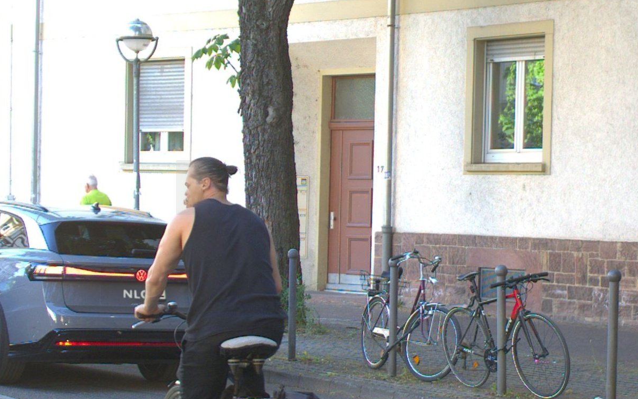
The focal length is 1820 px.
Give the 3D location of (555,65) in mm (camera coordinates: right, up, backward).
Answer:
(3410, 1925, -26271)

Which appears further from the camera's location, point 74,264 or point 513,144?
point 513,144

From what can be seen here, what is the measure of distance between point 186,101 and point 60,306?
12652mm

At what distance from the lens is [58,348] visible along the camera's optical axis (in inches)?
574

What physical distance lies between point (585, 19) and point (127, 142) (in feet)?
29.0

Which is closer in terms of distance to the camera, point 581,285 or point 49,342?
point 49,342

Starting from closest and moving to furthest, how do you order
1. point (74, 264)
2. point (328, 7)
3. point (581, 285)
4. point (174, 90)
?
point (74, 264) < point (581, 285) < point (328, 7) < point (174, 90)

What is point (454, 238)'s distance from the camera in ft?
75.5

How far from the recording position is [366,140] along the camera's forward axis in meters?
25.3

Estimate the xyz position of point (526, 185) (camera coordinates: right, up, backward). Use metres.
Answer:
(2.51, 0.16, -22.02)

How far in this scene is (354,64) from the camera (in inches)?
987

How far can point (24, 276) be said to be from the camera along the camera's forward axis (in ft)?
49.0

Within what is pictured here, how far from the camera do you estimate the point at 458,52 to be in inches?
907

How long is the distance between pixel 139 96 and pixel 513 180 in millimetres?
7430

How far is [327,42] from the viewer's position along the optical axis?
24.9 meters

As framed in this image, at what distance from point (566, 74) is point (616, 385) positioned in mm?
7114

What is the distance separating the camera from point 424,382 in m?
15.5

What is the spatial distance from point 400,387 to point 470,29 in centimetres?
860

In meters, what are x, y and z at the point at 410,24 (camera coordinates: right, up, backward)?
(1.19, 2.25, -23.60)

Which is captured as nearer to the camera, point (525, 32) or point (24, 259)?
point (24, 259)

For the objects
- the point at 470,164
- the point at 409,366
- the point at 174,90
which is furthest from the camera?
the point at 174,90

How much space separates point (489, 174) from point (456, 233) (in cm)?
94

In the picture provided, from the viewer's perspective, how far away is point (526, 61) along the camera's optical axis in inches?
881
